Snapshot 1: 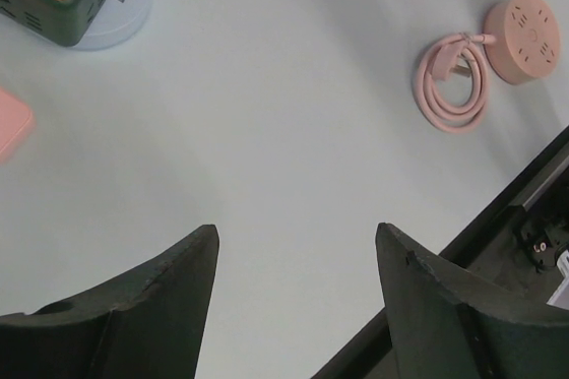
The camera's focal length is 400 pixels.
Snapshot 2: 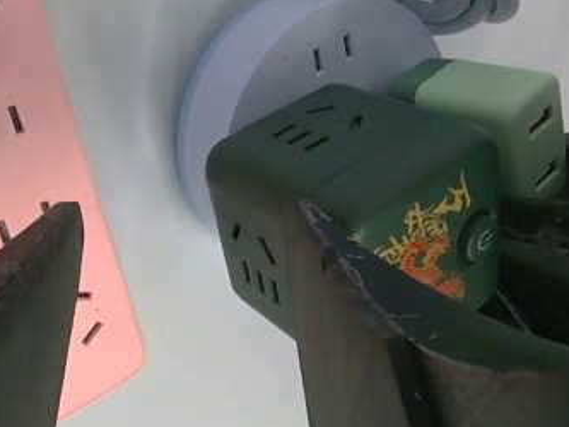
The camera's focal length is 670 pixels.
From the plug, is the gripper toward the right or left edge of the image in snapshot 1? right
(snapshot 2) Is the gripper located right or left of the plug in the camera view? left
